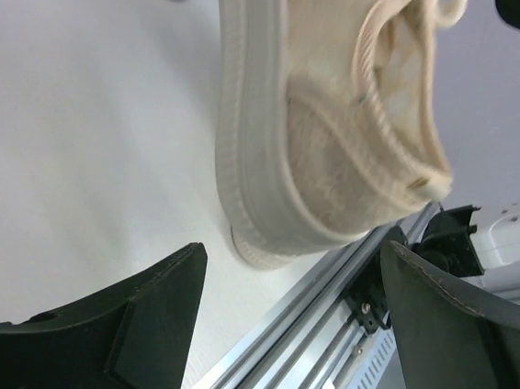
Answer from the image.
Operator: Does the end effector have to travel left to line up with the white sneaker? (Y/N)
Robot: N
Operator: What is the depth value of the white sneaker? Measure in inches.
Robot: 5.1 in
